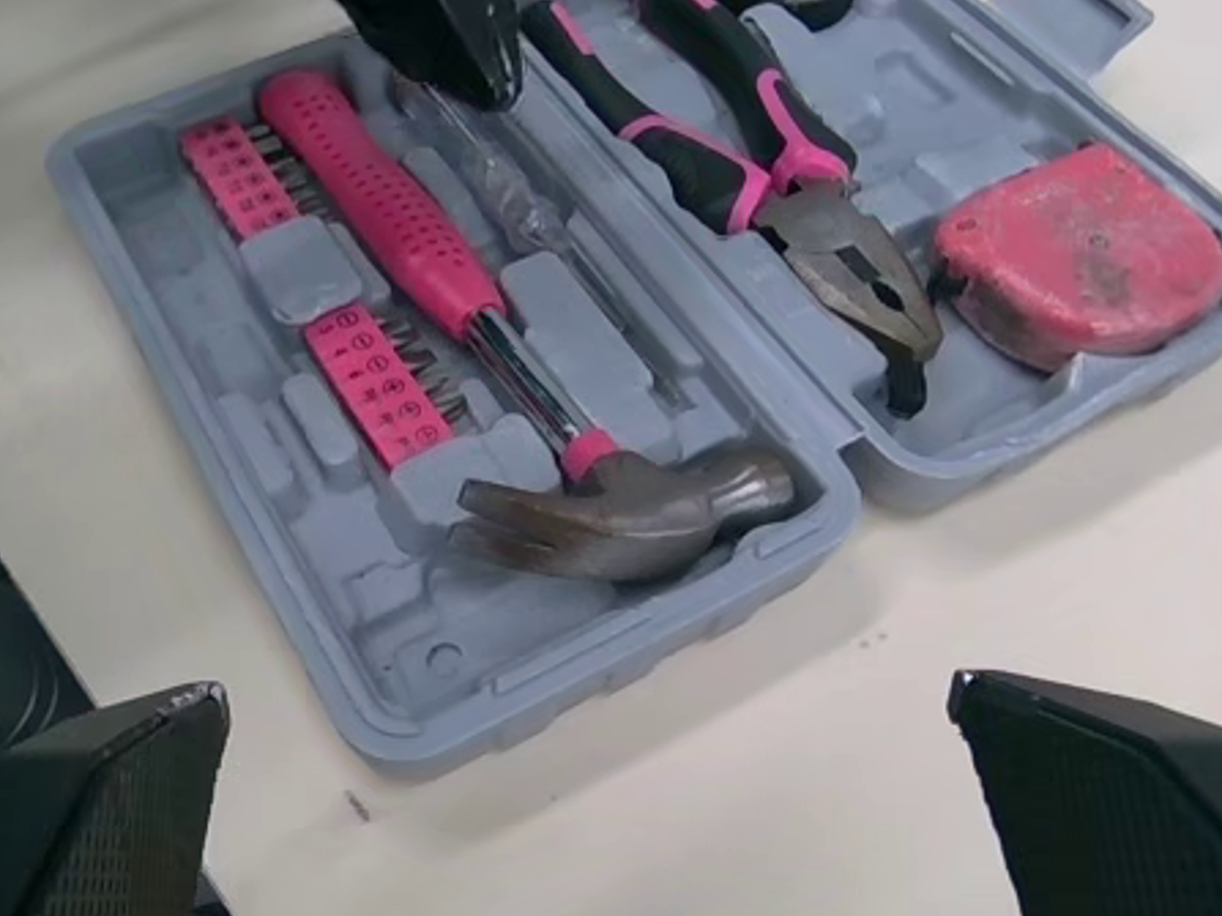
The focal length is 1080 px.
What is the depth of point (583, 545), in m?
0.21
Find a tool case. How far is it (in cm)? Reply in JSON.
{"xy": [441, 654], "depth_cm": 22.7}
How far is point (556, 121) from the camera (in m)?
0.29
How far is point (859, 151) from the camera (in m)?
0.29
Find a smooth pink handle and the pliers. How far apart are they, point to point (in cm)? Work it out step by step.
Smooth pink handle: at (392, 211), depth ≈ 26.7 cm
Pliers: at (788, 190), depth ≈ 27.8 cm
Gap in the image plane ≈ 10.2 cm
Depth gap = 27.8 - 26.7 = 1.1 cm
Straight-line distance = √(gap in the image plane² + depth gap²) = √(10.2² + 1.1²) = 10.3 cm
